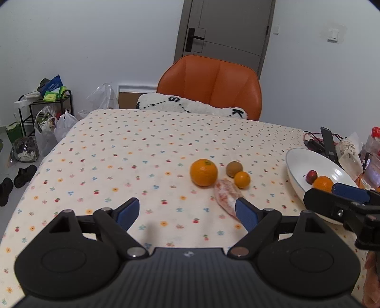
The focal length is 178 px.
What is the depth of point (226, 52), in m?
1.437
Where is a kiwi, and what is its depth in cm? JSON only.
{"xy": [233, 168], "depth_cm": 26.7}
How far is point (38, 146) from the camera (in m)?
1.162
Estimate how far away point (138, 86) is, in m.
1.522
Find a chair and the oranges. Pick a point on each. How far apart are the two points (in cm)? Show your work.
Chair: pixel (214, 83), depth: about 78.1 cm
Oranges: pixel (204, 172), depth: about 23.5 cm
Offset across the image: about 38.8 cm
Depth offset = 78.1 - 23.5 = 54.6 cm
Total distance = sqrt(offset across the image^2 + depth offset^2) = sqrt(38.8^2 + 54.6^2) = 67.0 cm
